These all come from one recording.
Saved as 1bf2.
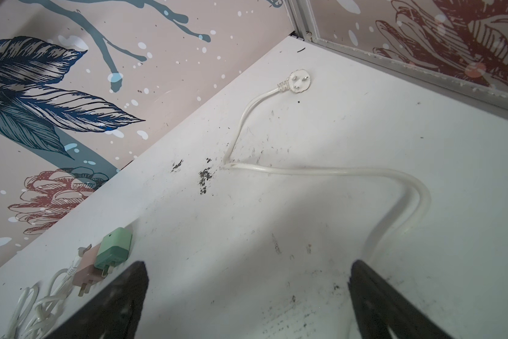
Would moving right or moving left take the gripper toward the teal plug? left
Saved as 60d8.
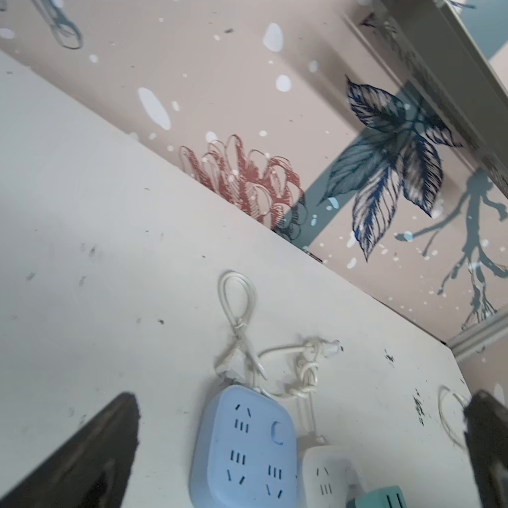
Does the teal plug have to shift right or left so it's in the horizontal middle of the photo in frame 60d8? left
